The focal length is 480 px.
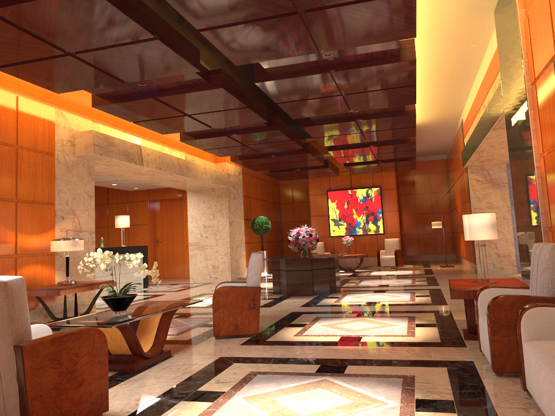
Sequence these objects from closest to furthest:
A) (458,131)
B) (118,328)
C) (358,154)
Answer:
(118,328) → (358,154) → (458,131)

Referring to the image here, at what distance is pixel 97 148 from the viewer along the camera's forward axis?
27.6ft

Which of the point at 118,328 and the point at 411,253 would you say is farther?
the point at 411,253

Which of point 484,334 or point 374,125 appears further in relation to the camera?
point 374,125

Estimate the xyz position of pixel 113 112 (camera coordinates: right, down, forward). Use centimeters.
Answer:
(-266, -123, 776)

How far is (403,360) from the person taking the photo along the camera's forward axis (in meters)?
4.19

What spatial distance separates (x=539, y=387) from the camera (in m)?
2.60

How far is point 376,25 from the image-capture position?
198 inches

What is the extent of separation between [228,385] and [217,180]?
394 inches

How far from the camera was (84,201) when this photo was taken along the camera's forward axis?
8.48m

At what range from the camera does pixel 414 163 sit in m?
15.0

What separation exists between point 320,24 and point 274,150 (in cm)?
686

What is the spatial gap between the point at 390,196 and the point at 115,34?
13.9 meters

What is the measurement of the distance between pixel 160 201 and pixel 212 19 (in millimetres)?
12527

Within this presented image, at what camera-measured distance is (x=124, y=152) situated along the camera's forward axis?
9176 millimetres

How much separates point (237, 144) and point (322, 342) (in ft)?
20.9

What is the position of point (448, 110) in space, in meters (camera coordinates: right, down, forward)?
(4.37, -2.00, 12.29)

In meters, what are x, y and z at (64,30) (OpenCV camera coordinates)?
(-2.12, -1.58, 4.78)

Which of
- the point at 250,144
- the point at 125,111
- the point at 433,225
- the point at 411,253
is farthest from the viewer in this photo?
the point at 411,253

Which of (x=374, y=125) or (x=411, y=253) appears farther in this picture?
(x=411, y=253)

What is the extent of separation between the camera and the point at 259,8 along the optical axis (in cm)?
453

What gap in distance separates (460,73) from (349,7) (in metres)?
5.65

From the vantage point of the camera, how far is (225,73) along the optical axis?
22.9 feet
